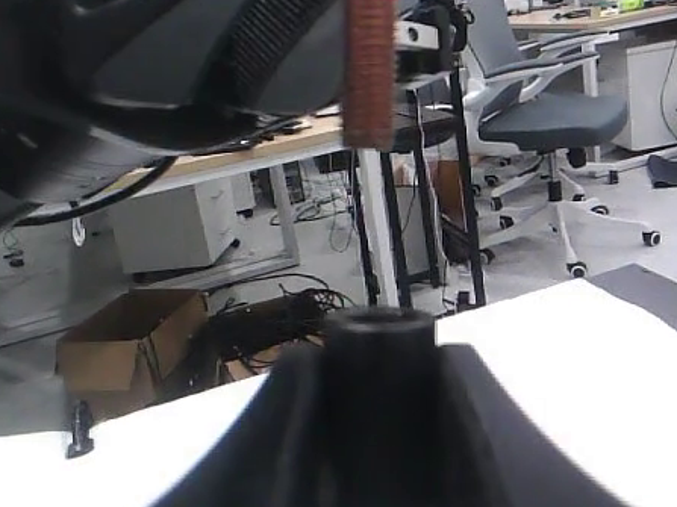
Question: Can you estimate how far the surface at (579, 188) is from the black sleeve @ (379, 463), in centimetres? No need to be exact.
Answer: Measured point to point, the black sleeve @ (379, 463) and the surface at (579, 188) are 292 centimetres apart.

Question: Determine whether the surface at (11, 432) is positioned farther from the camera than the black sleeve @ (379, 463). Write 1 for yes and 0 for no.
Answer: 1

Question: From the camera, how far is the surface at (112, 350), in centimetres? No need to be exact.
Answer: The range from the camera to the surface at (112, 350) is 209 centimetres.

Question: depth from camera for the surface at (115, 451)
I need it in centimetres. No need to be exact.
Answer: Seen from the camera, the surface at (115, 451) lies at a depth of 65 centimetres.

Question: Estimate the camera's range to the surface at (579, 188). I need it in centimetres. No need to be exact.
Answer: In camera coordinates, the surface at (579, 188) has a depth of 286 centimetres.

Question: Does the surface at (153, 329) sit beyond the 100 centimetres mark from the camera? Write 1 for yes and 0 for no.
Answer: 1

